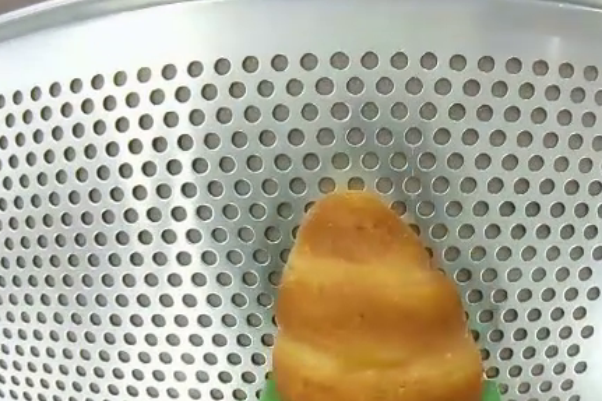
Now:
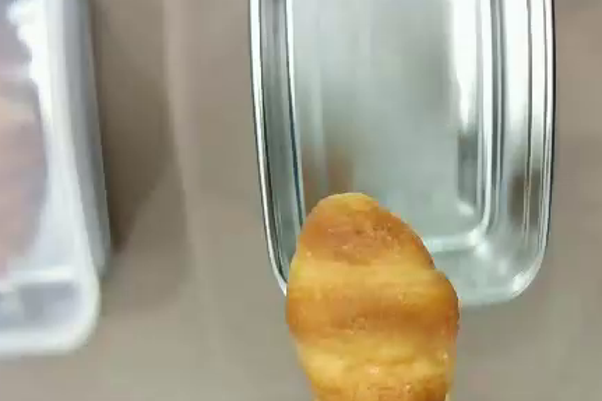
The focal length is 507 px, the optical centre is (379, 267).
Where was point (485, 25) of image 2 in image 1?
out of view
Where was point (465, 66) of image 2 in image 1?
out of view
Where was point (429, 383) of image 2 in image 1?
moved
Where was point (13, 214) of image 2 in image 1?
out of view
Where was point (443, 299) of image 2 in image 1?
moved
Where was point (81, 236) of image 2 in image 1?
out of view
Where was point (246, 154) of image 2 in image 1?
out of view
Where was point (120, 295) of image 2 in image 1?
out of view
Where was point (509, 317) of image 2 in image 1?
out of view
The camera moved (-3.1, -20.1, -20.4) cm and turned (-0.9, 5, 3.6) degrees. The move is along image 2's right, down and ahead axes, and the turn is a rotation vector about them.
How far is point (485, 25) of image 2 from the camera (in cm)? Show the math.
Match in image 1: out of view, so can't triangulate
Depth by eye: about 23.7 cm
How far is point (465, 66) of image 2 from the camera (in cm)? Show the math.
Match in image 1: out of view, so can't triangulate
Depth by eye: about 24.9 cm
